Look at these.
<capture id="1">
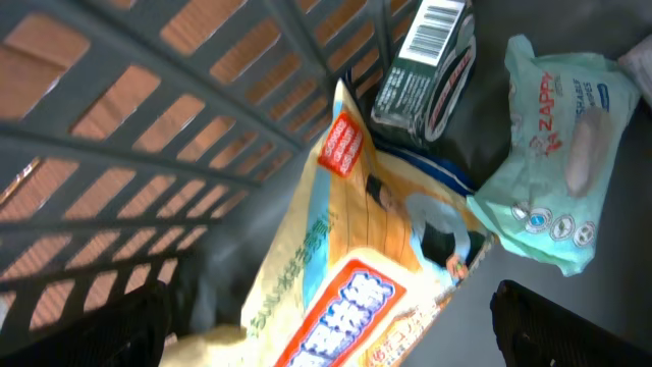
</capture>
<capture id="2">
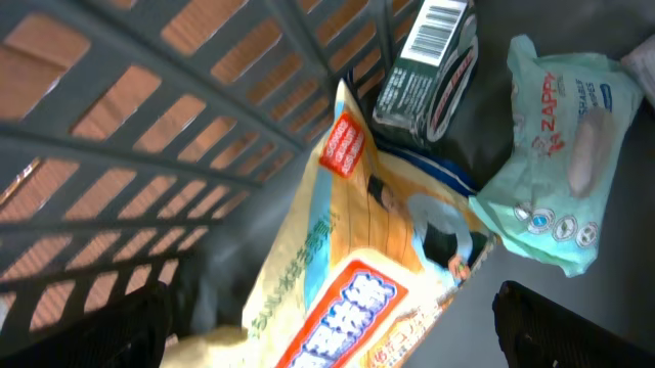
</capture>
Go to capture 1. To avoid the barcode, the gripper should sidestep left.
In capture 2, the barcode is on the right.
